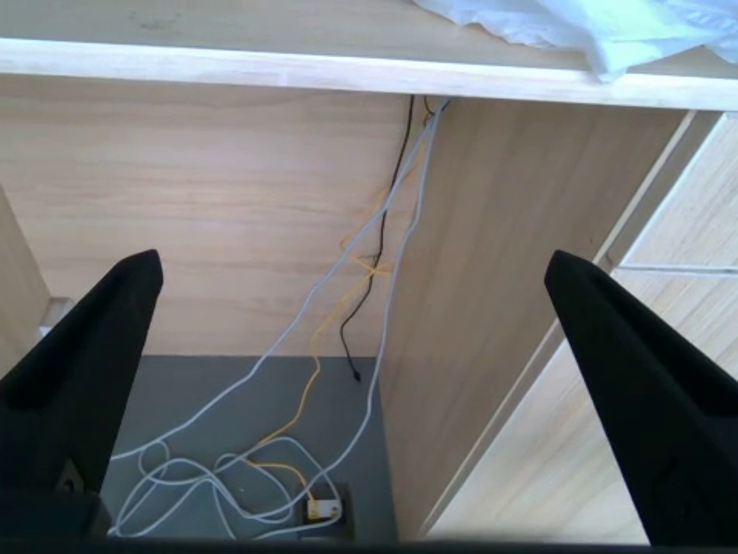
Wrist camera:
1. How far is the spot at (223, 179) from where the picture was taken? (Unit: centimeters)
91.5cm or so.
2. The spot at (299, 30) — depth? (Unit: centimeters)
That's 28.8cm.
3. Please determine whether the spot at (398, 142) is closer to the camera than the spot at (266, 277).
yes
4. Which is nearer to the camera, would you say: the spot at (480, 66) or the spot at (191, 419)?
The spot at (480, 66).
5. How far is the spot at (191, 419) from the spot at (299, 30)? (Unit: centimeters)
The distance is about 104.8cm.
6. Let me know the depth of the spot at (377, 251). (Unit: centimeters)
About 105.3cm from the camera.
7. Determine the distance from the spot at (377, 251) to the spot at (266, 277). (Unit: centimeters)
I'd say 24.5cm.
